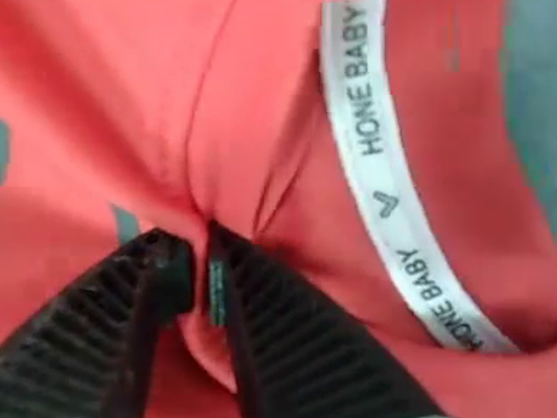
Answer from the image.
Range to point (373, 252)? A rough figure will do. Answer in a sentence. From the lens, point (373, 252) is about 12 cm away.
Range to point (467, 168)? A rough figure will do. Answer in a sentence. From the lens, point (467, 168) is about 11 cm away.
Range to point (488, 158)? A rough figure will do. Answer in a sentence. From the lens, point (488, 158) is about 11 cm away.
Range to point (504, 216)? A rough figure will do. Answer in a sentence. From the lens, point (504, 216) is about 12 cm away.
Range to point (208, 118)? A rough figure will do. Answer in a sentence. From the lens, point (208, 118) is about 11 cm away.
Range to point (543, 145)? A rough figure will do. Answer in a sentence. From the lens, point (543, 145) is about 11 cm away.
